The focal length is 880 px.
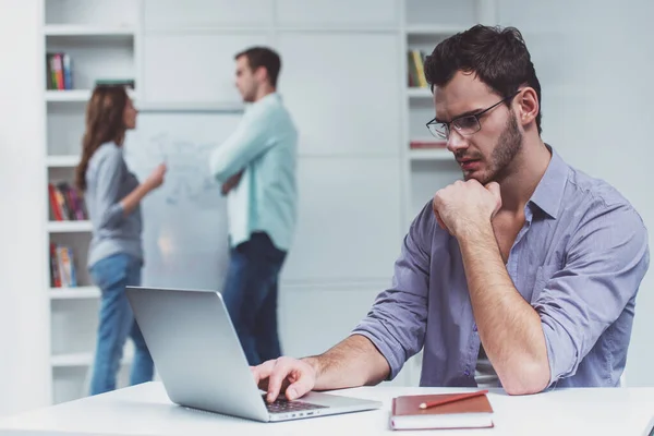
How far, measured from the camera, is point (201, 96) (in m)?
4.48

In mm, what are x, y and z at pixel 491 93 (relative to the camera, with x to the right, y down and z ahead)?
(312, -238, 1684)

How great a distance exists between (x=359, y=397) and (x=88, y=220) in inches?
131

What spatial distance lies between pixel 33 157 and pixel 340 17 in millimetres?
1707

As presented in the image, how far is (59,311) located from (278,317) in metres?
1.17

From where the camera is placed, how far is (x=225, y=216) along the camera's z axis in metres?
4.25

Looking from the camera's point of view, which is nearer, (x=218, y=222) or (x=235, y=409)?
(x=235, y=409)

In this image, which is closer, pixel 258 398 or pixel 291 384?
pixel 258 398

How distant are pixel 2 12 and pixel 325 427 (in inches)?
155

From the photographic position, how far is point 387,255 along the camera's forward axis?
4512 millimetres

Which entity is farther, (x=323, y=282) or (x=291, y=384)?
(x=323, y=282)

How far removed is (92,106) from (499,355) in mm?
3384

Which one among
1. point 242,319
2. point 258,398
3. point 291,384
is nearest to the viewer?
point 258,398

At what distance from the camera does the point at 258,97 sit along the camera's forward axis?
168 inches

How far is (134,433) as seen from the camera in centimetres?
109

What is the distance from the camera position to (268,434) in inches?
42.2

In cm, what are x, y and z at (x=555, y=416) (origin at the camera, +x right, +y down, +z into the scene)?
(29, 25, 113)

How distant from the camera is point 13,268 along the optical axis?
4367mm

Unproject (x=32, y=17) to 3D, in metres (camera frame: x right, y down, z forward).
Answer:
(-1.49, -1.01, 4.46)

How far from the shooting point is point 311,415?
1.19 meters

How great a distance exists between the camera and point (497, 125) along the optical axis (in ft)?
5.52

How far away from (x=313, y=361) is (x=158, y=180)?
9.41 feet

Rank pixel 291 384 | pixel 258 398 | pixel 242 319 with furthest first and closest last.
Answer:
pixel 242 319 > pixel 291 384 > pixel 258 398
